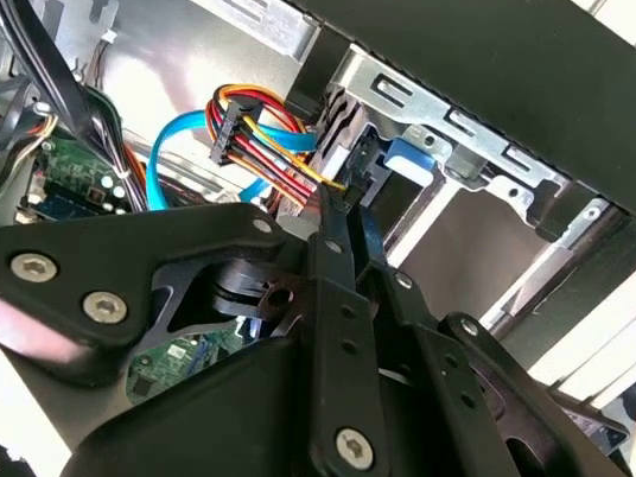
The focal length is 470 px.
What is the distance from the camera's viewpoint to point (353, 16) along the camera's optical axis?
12.4 cm

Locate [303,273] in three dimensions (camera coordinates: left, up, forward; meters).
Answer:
(0.003, -0.008, 0.109)

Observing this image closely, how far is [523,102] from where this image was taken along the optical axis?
134 millimetres

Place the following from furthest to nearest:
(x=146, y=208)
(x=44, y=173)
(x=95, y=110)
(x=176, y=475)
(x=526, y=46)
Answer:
(x=44, y=173) > (x=146, y=208) > (x=95, y=110) > (x=526, y=46) > (x=176, y=475)

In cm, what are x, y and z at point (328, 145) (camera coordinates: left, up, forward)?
(-0.4, 3.9, 20.1)

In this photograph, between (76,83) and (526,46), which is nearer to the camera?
(526,46)

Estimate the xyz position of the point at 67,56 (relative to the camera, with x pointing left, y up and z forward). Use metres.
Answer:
(0.126, 0.091, 0.232)

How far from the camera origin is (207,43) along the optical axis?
0.942 ft

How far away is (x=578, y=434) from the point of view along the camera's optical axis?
0.311 ft

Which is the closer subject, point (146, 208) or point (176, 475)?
point (176, 475)

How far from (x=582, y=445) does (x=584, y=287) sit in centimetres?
8.4

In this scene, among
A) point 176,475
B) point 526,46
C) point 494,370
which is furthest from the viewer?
point 526,46

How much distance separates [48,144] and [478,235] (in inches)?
10.58

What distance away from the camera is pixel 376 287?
0.124m

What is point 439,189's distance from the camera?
16.7cm

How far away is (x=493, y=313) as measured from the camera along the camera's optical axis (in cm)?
17.6

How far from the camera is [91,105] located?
0.739 feet

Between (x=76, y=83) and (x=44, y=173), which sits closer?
(x=76, y=83)

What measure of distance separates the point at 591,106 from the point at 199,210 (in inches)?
4.41

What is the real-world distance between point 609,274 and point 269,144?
12.4cm

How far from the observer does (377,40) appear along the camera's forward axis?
0.415 ft

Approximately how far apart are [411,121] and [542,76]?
37 millimetres

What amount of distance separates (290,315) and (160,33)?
0.813 ft
